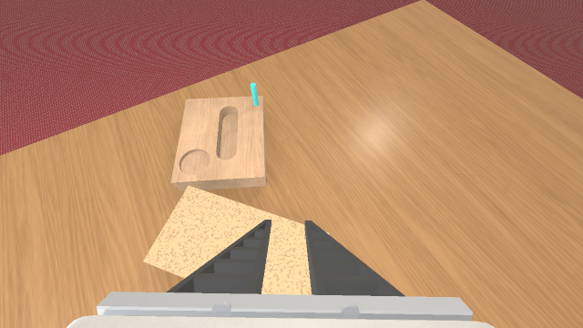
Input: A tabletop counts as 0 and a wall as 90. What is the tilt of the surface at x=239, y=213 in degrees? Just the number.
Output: 0
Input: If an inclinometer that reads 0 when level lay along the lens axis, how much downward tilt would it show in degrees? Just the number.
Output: 62
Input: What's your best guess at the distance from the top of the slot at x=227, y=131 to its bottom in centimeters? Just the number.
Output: 2
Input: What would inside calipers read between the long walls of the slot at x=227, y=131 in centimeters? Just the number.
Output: 3
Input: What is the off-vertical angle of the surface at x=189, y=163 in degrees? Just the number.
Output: 90
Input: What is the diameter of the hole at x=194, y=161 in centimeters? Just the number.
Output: 4
